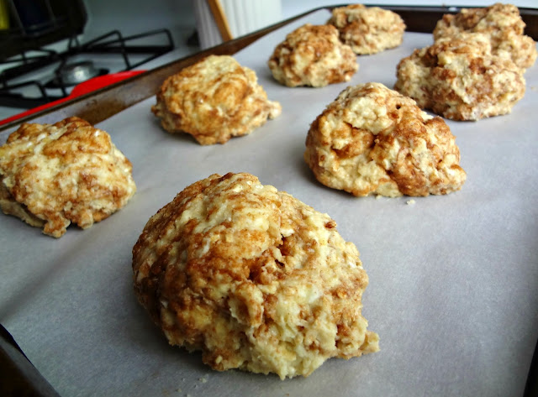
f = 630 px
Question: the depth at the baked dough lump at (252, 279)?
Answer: 7.3 in

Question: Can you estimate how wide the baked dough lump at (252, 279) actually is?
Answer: 3.0 in

